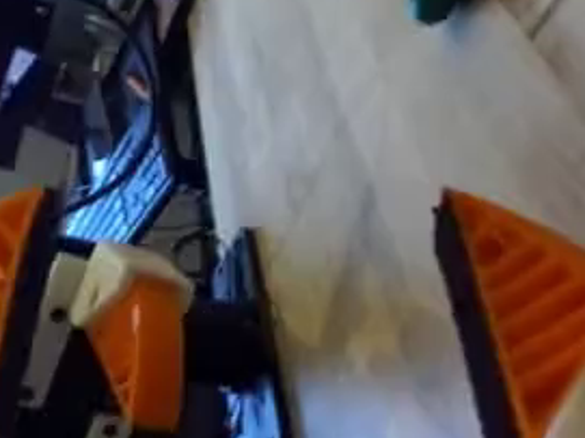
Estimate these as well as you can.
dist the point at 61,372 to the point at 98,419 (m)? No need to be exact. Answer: 0.03 meters
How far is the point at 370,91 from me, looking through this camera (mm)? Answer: 509 millimeters
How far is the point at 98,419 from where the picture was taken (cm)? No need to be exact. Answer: 38 centimeters
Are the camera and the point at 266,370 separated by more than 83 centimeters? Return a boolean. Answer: False
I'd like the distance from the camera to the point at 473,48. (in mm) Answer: 416 millimeters
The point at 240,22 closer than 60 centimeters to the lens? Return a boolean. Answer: False
